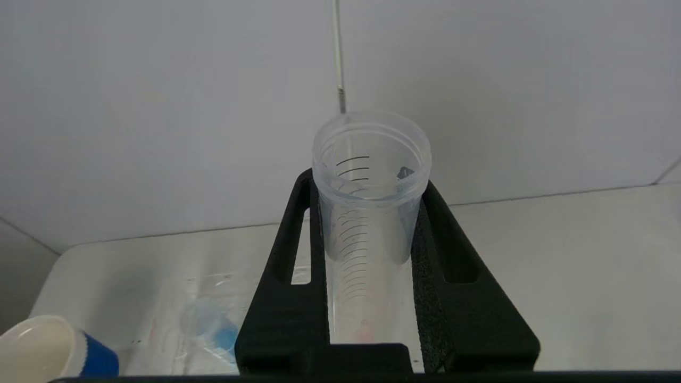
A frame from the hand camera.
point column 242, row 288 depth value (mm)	410
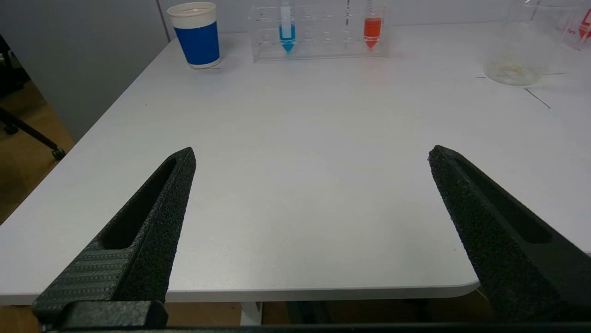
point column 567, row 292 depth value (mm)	62
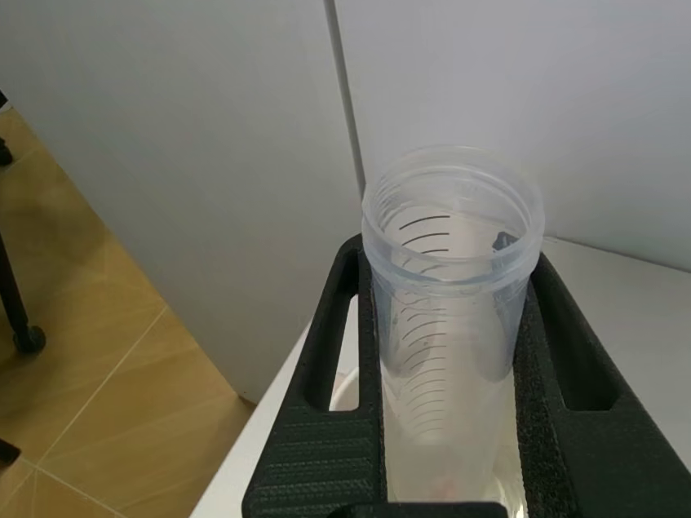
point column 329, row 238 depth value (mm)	470
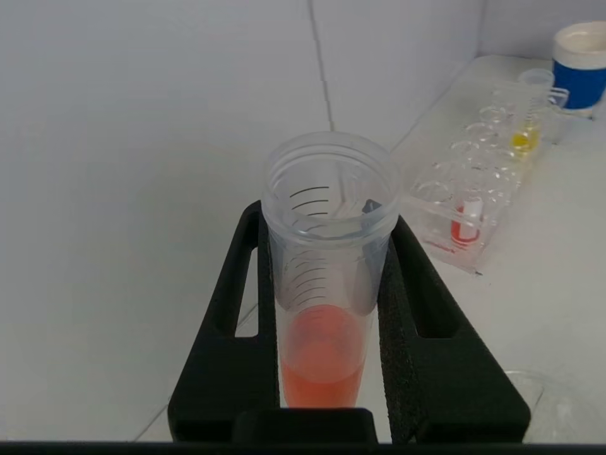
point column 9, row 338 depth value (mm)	257
